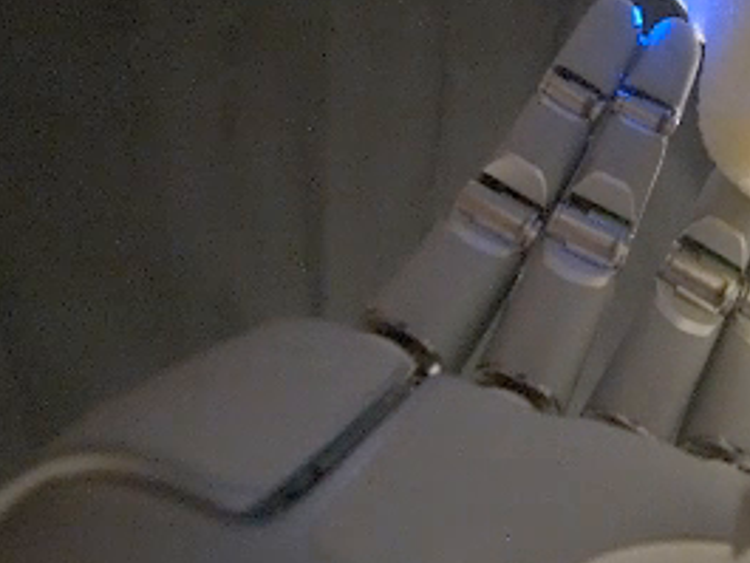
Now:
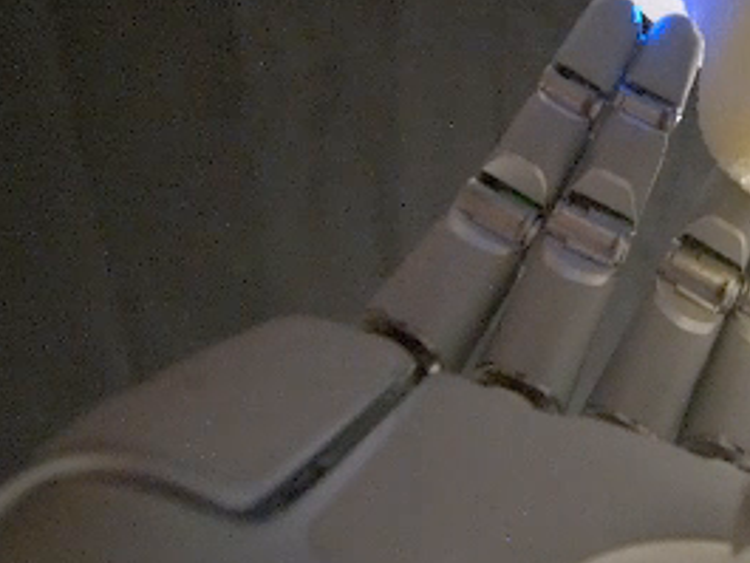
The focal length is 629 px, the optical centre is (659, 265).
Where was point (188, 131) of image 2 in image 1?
[67, 45]
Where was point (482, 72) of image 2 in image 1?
[424, 10]
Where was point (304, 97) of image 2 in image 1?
[213, 18]
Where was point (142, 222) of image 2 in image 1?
[9, 147]
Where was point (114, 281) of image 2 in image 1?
out of view
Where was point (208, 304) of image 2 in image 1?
[91, 247]
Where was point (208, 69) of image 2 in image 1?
out of view
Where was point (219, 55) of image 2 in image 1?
out of view
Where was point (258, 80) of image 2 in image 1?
out of view
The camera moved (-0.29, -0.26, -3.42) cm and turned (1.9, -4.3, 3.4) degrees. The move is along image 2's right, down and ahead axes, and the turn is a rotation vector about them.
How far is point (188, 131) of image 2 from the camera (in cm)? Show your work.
Same point in image 1: (67, 45)
Lens distortion: small, but non-square pixels can throw off triangulation
Depth by eye: about 45.7 cm
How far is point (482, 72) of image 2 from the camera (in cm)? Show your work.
Same point in image 1: (424, 10)
Lens distortion: small, but non-square pixels can throw off triangulation
Depth by eye: about 54.1 cm
